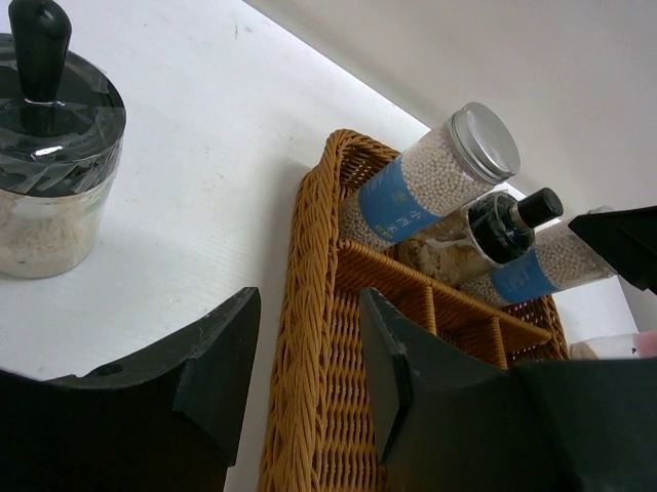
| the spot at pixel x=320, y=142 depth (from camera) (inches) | 16 |
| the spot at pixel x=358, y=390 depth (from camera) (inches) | 12 |
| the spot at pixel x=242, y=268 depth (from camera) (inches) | 12 |
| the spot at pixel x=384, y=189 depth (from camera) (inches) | 12 |
